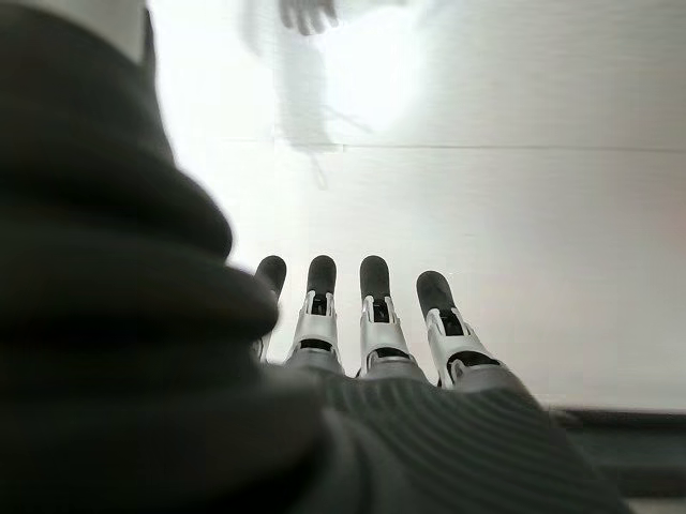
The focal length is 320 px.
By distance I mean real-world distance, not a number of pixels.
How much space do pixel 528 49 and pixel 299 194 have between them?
1.378 feet

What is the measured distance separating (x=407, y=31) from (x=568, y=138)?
1.060 feet

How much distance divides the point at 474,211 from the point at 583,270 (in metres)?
0.305

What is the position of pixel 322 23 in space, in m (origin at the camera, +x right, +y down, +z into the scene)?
(0.010, -0.346, 0.465)

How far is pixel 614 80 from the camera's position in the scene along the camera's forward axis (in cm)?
47.3

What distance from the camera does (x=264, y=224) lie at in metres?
0.669

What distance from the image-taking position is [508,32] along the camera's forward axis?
17.69 inches

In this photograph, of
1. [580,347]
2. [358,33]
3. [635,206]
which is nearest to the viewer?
[358,33]

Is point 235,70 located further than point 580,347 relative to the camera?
No

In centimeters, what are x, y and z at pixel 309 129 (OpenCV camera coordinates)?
(-1.1, -22.8, 55.5)

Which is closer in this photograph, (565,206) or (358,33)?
(358,33)

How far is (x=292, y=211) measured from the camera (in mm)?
650

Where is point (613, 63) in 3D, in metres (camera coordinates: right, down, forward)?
(0.444, -0.291, 0.460)

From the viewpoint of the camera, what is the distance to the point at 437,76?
0.489 meters

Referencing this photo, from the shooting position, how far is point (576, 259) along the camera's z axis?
671mm

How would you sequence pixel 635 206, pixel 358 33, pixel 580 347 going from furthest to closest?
pixel 580 347 → pixel 635 206 → pixel 358 33

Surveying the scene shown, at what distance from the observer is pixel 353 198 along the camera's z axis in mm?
623

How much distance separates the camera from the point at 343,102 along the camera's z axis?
0.525 m

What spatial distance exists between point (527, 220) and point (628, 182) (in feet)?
0.567

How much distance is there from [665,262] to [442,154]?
57.3cm

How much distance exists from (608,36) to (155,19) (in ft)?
2.165

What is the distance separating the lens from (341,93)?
1.700 ft

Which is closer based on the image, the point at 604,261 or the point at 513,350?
the point at 604,261
